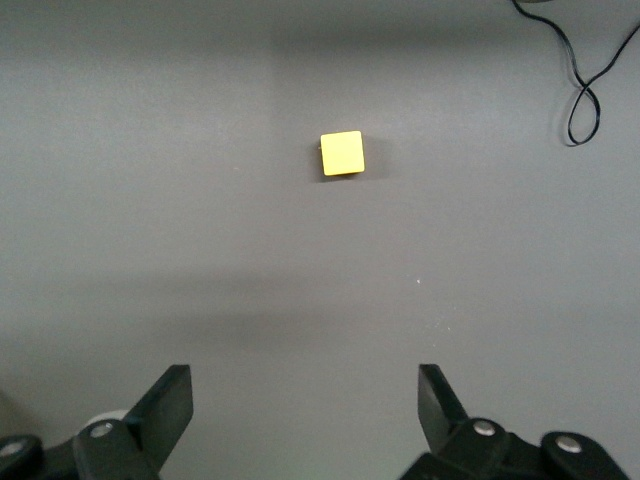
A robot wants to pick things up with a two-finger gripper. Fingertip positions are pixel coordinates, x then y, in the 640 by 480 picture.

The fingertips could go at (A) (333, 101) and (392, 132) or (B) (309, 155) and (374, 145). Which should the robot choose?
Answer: B

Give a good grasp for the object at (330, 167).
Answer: [[315, 157], [369, 151]]

